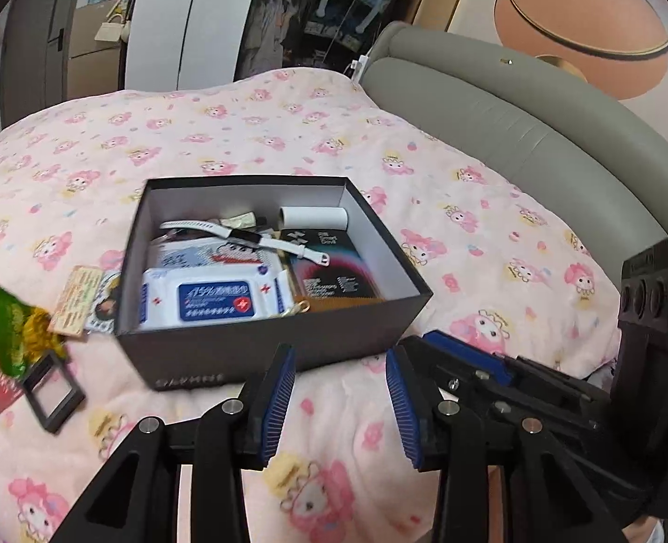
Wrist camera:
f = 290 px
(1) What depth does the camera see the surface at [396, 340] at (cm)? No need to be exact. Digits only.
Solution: 34
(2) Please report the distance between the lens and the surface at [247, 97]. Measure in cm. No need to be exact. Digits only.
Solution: 88
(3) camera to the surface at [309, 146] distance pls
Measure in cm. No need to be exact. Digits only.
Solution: 70
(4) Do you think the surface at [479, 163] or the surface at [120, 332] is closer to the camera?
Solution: surface at [120, 332]
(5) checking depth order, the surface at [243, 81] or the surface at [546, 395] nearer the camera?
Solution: surface at [546, 395]
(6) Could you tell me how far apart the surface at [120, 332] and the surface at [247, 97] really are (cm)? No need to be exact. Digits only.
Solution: 100
